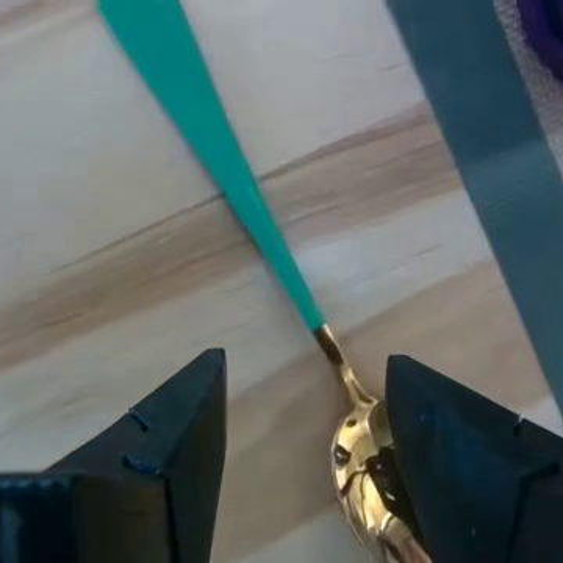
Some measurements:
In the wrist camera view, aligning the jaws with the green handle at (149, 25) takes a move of 3.7 centimeters left and 7.2 centimeters up.
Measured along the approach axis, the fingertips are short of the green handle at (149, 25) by 3.0 centimeters.
